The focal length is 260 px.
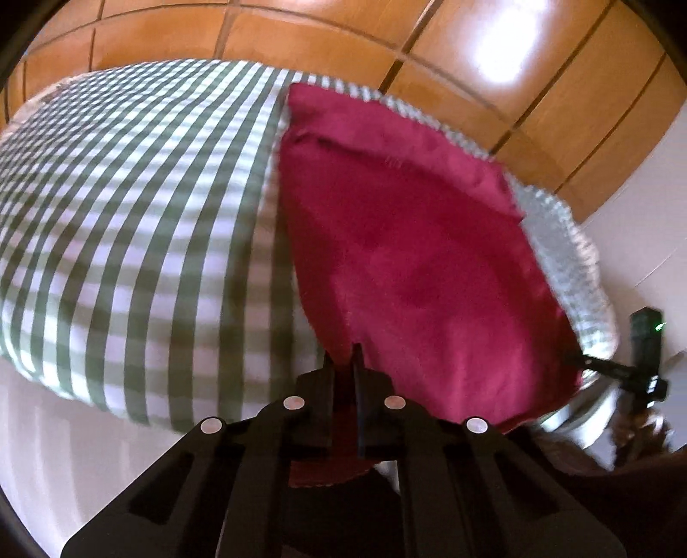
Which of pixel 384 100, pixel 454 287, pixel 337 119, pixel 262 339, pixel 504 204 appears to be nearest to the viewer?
pixel 262 339

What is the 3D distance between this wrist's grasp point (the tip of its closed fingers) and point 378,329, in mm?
34

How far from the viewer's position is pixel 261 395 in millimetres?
123

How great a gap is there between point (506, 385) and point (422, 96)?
619 mm

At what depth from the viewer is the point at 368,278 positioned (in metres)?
0.18

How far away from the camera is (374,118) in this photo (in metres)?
0.30

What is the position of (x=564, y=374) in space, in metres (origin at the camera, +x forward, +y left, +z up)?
(0.226, -0.267, -0.103)

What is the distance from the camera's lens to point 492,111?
0.51m

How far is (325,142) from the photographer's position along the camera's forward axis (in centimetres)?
25.8

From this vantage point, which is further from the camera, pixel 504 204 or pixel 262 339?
pixel 504 204

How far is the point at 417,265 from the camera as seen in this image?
0.21 m

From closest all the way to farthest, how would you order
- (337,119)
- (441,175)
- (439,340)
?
1. (439,340)
2. (337,119)
3. (441,175)

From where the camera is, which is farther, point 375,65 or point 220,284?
point 375,65

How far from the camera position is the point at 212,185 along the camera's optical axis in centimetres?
17.8

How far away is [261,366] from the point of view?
0.13 m

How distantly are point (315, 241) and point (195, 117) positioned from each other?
9.02 inches

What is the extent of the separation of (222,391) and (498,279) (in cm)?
27.3

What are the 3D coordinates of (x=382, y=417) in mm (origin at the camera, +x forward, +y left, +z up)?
(73, -12, -39)

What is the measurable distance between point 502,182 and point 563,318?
0.27 metres

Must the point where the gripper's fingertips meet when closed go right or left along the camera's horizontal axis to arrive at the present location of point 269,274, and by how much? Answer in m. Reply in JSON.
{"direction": "left", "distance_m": 0.045}

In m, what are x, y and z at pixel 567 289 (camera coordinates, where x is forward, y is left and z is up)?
(0.427, -0.489, -0.001)

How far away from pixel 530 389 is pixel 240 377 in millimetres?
253

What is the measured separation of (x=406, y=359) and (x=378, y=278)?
6.2 centimetres

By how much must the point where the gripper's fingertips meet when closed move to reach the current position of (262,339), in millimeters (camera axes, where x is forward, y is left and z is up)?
(7, 43, 7)

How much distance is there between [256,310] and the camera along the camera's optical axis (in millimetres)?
144

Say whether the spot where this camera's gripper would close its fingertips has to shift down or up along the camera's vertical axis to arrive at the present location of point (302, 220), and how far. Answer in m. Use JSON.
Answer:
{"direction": "up", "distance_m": 0.080}

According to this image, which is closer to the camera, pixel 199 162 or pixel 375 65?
pixel 199 162
